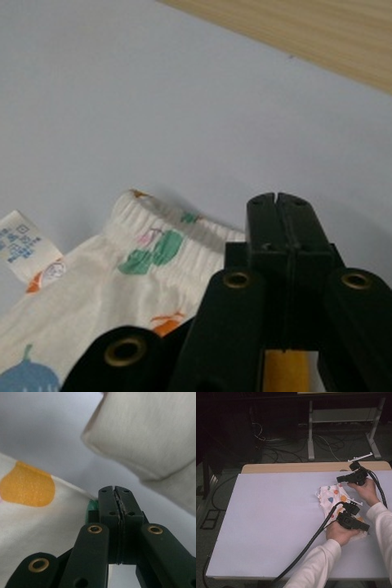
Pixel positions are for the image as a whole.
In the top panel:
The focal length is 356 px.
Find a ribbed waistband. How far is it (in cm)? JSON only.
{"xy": [164, 234], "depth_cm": 14.2}
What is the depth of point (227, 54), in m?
0.227
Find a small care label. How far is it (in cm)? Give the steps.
Position in the image: (17, 241)
Edges: (6, 261), (38, 228)
Apparent size = sqrt((38 - 6)^2 + (261 - 228)^2) = 46 px
Actual size ≈ 2.1 cm
Depth = focal length * actual size / apparent size = 356 * 2.1 / 46 = 16.3 cm
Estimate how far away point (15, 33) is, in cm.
32.1
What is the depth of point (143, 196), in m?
0.162
